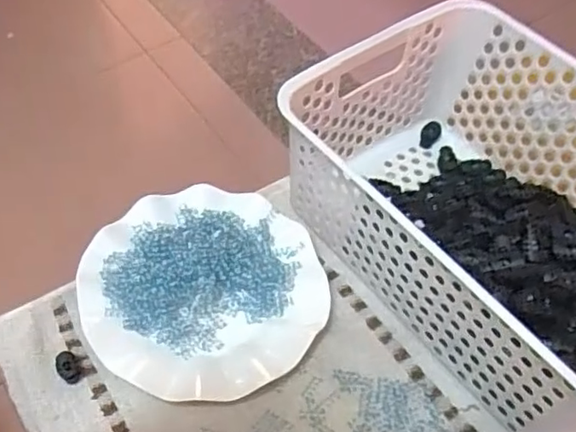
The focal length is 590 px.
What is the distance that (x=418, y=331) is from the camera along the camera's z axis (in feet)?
1.442

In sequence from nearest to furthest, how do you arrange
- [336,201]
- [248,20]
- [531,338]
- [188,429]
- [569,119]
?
[531,338] → [188,429] → [336,201] → [569,119] → [248,20]

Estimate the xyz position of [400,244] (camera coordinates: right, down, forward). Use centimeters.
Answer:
(7.0, 2.1, 39.9)

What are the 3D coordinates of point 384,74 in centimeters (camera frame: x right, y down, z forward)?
(7.4, -11.1, 51.2)

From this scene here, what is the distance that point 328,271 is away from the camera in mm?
481

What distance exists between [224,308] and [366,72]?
0.217 meters

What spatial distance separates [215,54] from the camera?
4.642 ft

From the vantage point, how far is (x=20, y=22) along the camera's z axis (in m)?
1.480

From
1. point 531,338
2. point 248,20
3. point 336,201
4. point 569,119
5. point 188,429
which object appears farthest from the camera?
point 248,20

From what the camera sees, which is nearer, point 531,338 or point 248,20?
point 531,338

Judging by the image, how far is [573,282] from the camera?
1.395 ft

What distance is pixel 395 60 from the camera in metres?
0.509

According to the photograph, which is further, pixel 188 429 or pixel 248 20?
pixel 248 20

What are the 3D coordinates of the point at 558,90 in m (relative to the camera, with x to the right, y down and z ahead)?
(0.199, -0.090, 0.495)

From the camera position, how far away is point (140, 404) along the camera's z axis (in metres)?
0.398

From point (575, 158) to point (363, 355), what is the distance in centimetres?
22.9

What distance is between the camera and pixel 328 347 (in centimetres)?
43.9

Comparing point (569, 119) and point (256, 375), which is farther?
point (569, 119)

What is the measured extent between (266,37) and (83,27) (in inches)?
17.70

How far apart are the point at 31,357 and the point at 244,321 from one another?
16.5cm

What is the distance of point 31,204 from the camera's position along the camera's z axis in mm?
1690

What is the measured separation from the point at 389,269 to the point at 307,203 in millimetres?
97

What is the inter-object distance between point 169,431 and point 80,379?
0.258 feet
